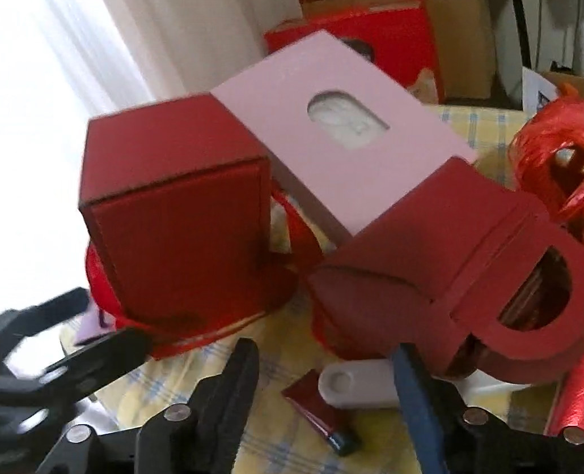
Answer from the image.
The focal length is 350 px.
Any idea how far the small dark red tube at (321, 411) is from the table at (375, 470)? ~45 mm
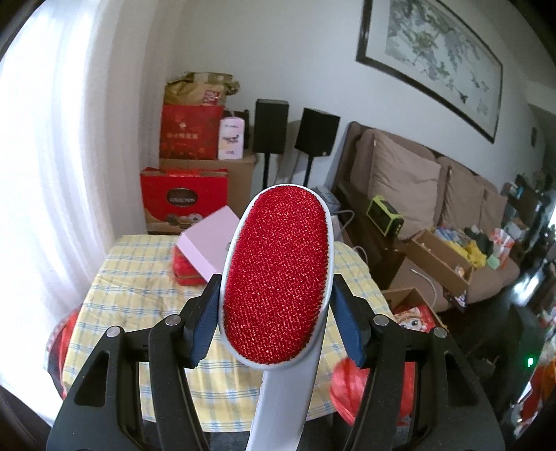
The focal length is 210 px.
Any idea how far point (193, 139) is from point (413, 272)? ~1039 mm
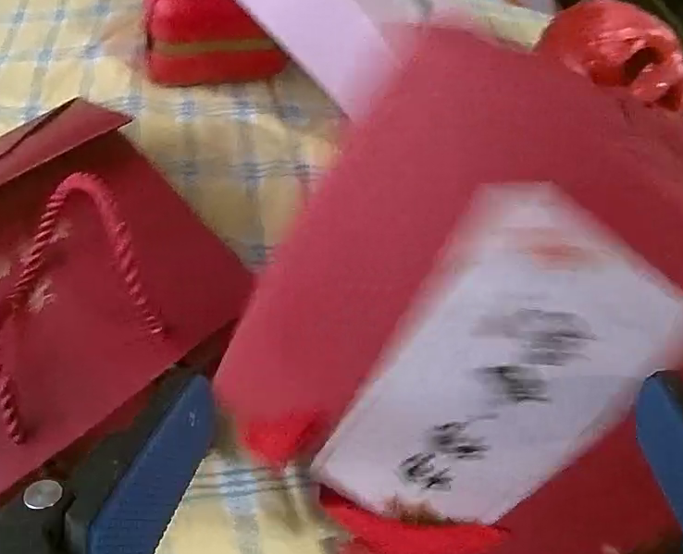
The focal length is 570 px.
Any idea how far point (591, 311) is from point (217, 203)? ~186 mm
